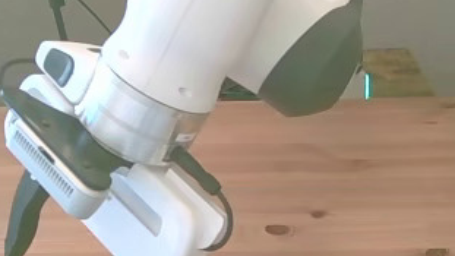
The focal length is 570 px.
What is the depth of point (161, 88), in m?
0.367
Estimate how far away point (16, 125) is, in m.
0.460
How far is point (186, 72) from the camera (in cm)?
36.7
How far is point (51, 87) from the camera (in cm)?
42.4
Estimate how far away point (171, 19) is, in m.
0.348
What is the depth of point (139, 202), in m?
0.403
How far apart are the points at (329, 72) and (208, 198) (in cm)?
13.5
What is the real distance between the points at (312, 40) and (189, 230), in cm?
16.8
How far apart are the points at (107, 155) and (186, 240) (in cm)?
8.2
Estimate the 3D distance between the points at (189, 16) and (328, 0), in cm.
16.5
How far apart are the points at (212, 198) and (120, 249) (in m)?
0.082
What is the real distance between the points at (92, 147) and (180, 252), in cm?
9.7
